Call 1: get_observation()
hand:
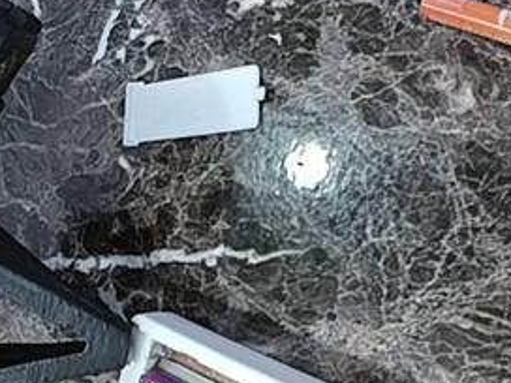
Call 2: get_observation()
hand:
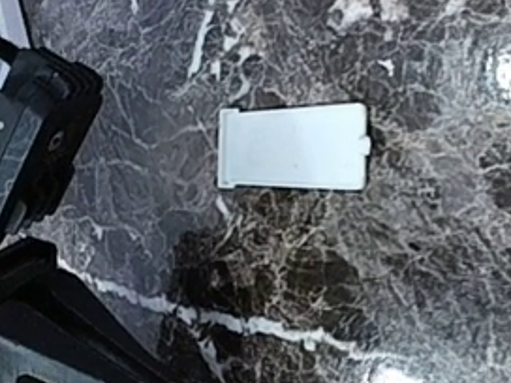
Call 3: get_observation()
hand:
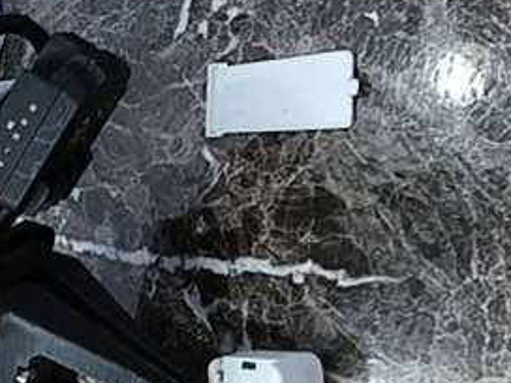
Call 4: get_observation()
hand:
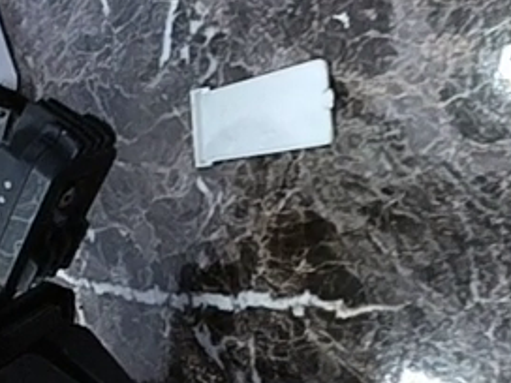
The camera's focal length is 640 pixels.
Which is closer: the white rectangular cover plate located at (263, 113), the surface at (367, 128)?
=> the surface at (367, 128)
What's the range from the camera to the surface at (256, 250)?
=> 20.2cm
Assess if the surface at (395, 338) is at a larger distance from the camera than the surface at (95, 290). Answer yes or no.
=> no
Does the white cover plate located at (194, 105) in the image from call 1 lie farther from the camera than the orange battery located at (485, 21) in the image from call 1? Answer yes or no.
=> yes
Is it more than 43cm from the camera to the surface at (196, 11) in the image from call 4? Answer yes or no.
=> no
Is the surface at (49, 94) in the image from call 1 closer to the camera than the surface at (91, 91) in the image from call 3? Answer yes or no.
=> no
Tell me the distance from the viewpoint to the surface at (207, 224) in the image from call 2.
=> 22.8cm
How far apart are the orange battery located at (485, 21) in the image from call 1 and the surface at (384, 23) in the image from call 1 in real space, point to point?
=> 3.9cm
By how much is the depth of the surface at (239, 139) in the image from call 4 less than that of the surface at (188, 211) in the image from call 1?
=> 3.7cm
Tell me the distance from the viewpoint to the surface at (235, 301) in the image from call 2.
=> 21.6cm
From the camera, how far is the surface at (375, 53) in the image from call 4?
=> 16.2cm
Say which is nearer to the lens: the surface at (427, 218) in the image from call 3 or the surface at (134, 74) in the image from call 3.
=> the surface at (427, 218) in the image from call 3
